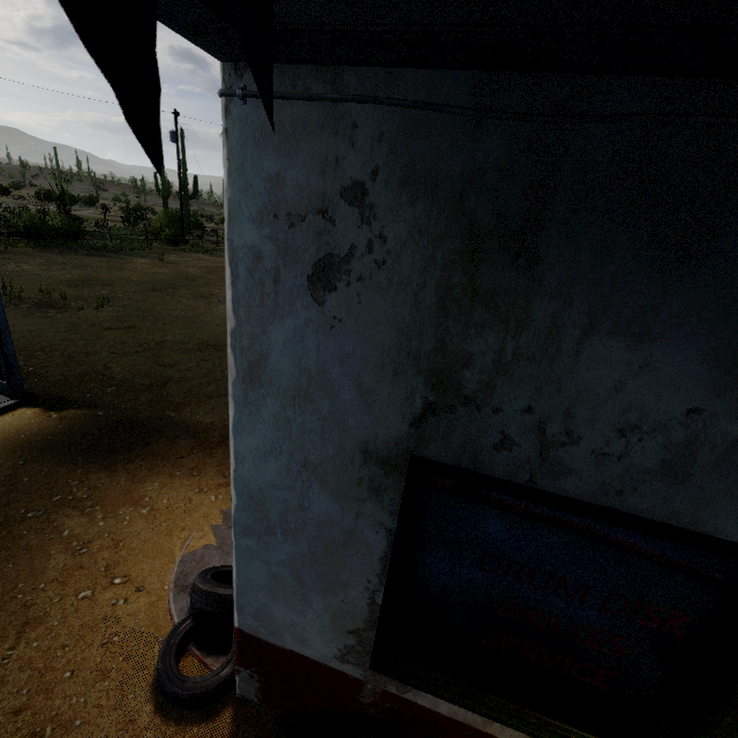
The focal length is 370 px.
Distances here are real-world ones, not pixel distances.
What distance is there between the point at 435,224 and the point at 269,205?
2.26ft

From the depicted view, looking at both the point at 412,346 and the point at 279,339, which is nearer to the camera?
the point at 412,346

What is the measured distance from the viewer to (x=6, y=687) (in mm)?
2713

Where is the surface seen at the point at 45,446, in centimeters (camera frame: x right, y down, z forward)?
(-461, 111, 526)

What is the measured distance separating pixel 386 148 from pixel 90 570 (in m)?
4.61

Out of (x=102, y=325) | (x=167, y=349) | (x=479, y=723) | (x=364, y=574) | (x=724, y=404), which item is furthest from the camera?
(x=102, y=325)

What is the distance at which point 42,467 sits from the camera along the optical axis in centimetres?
486

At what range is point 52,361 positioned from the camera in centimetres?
765

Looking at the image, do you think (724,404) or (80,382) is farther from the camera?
(80,382)

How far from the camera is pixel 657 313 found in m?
1.26

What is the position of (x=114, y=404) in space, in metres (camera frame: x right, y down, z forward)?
(-4.45, 0.62, 6.46)

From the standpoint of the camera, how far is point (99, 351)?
839 cm

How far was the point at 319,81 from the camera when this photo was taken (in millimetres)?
1317

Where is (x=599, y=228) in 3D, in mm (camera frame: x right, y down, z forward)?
(765, -466, 1227)

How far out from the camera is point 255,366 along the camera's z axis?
1.81 m

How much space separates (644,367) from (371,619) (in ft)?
6.44

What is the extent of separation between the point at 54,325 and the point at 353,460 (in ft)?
36.9

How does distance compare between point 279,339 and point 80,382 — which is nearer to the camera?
point 279,339

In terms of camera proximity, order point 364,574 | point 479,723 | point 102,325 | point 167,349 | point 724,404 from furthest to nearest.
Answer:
point 102,325
point 167,349
point 479,723
point 364,574
point 724,404

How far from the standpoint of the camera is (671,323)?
1256mm

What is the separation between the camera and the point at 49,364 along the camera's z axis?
7504 mm

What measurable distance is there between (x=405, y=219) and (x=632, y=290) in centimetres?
83

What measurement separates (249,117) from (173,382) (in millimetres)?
7125
